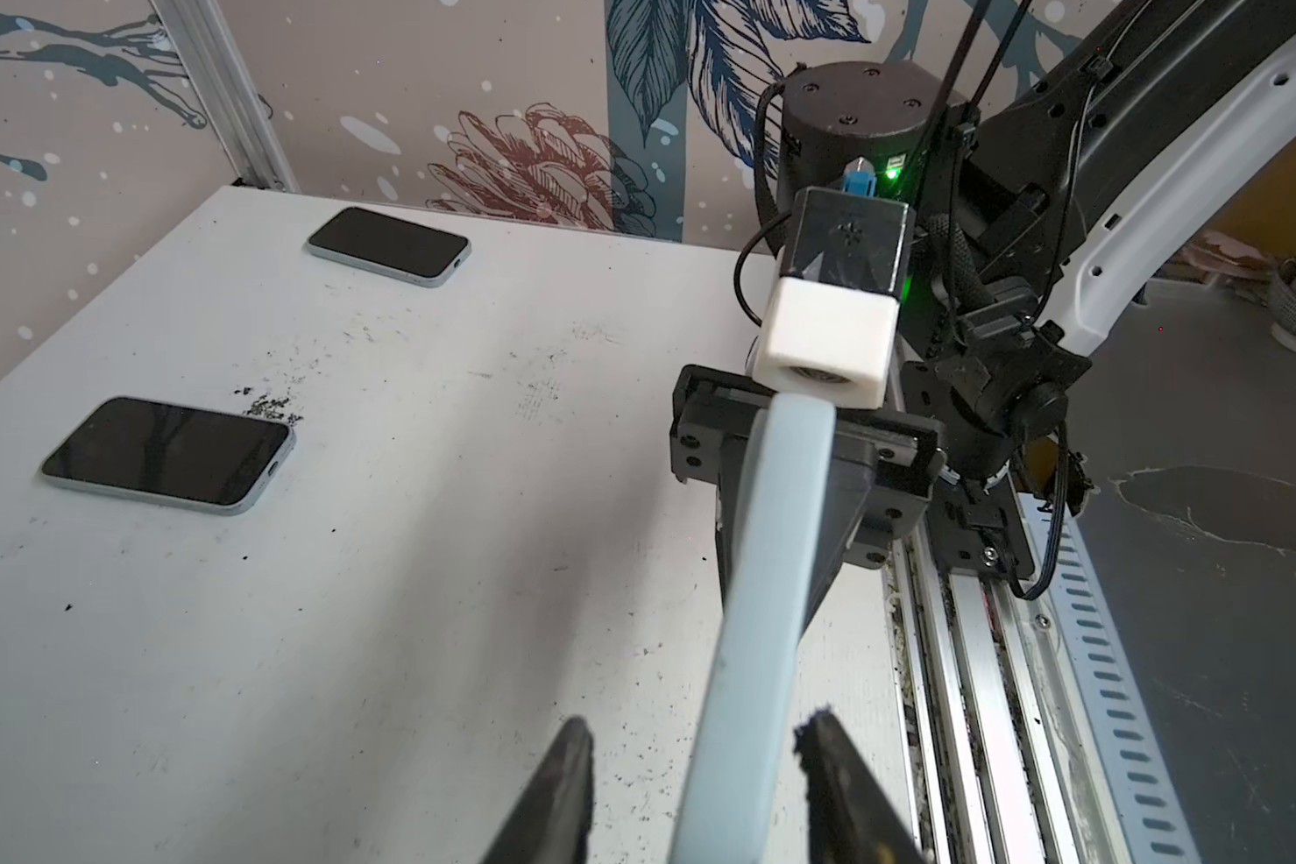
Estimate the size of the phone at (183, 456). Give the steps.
Physical size ≈ 15.3 cm
Endpoints: (67, 437), (273, 471)
Apparent size = √((273 - 67)² + (471 - 437)²) = 209 px
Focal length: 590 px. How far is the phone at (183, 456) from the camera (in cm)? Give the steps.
Depth = focal length · physical size / apparent size = 590 · 15.3 / 209 = 43.2 cm
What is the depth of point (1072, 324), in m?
0.348
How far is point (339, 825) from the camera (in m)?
0.310
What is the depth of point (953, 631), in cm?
40.8
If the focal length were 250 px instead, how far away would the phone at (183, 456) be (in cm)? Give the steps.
Depth = focal length · physical size / apparent size = 250 · 15.3 / 209 = 18.3 cm
